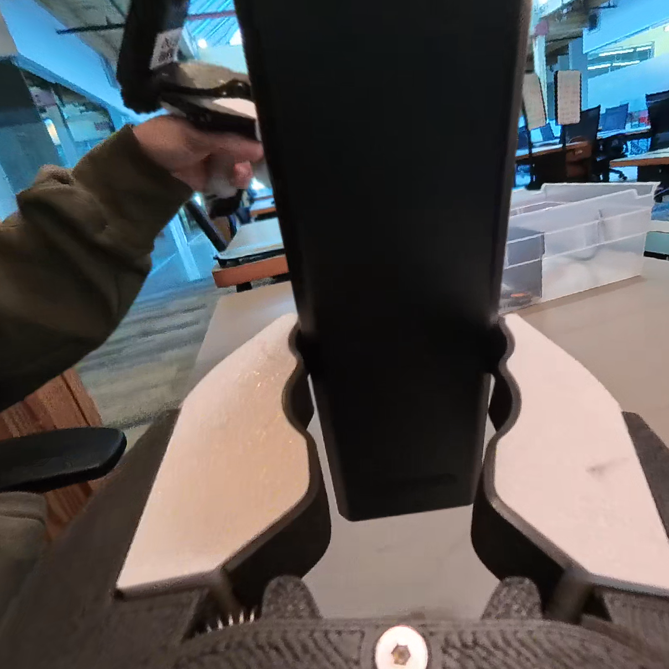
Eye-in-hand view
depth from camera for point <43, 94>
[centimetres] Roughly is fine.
549 centimetres.
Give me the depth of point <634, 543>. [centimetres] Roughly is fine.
6 centimetres.
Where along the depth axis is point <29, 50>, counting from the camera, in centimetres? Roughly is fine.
498 centimetres.
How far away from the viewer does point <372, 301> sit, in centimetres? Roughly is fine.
10 centimetres.
